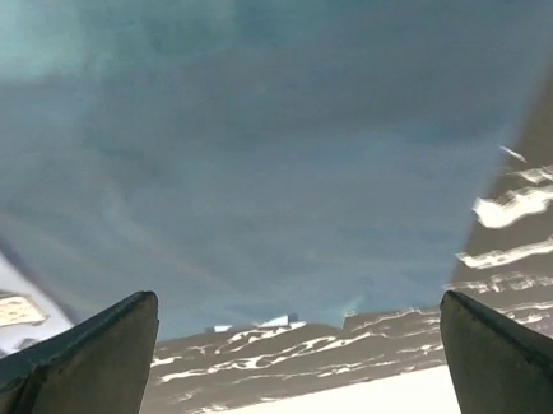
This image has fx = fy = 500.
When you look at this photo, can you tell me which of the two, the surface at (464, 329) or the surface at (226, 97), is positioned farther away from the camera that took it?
The surface at (226, 97)
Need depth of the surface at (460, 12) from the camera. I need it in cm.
~13.9cm
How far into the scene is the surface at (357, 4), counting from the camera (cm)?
~13.4cm
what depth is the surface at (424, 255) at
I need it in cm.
~25.7cm
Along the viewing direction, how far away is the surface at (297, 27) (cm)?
~13.8cm
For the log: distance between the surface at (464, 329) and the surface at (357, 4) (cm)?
~8.9cm
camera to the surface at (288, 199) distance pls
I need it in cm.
~20.1cm
